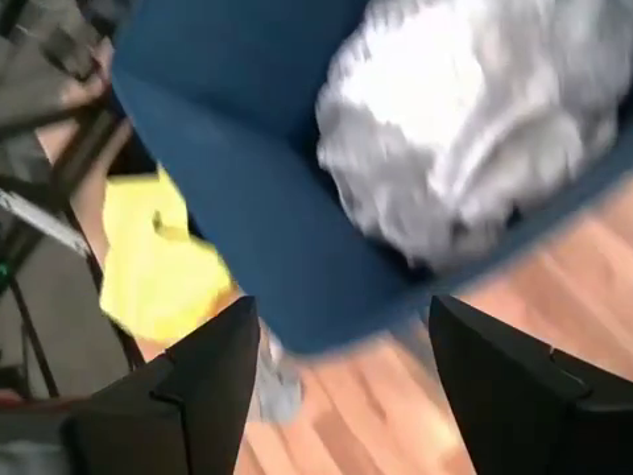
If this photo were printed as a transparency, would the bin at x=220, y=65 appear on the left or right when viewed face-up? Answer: Left
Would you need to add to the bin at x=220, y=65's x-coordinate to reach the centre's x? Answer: Yes
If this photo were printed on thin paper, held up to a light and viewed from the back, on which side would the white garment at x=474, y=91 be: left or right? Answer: Left
